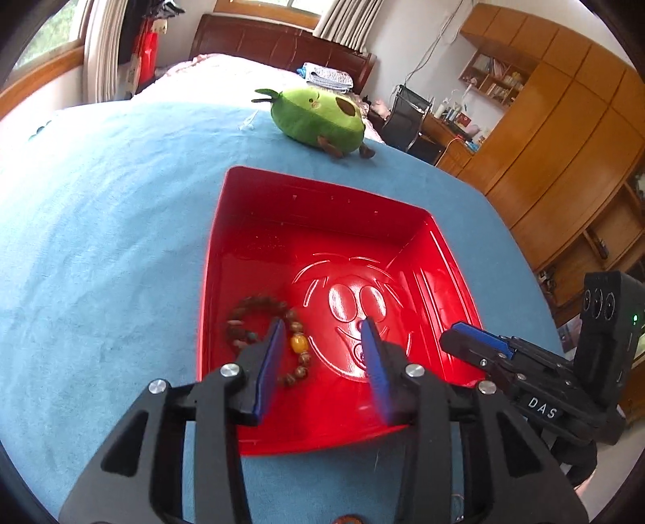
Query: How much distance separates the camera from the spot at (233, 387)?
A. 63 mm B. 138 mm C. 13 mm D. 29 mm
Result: A
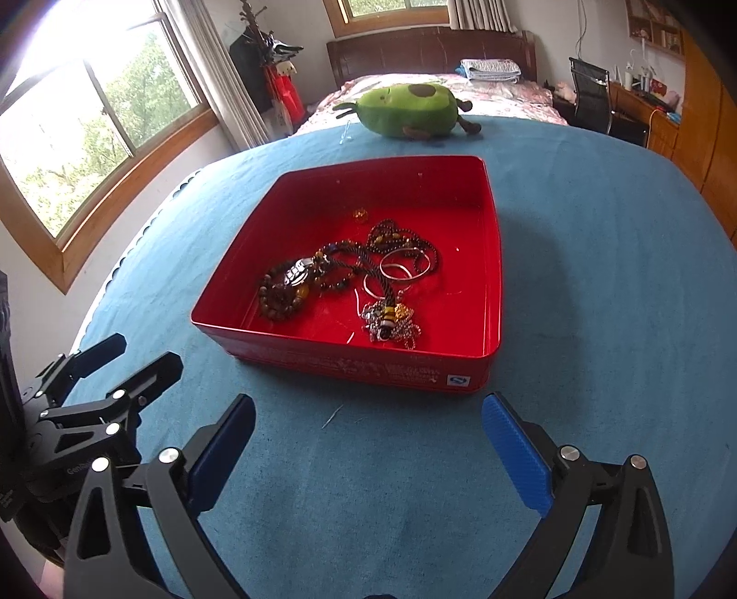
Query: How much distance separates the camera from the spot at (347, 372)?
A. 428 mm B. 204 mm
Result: B
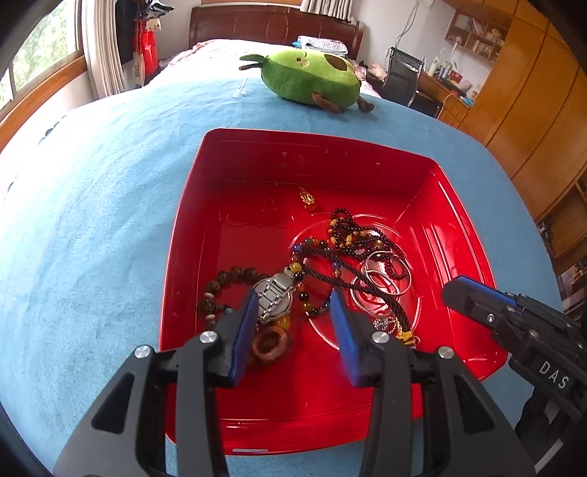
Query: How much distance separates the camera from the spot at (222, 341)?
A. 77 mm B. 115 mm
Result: A
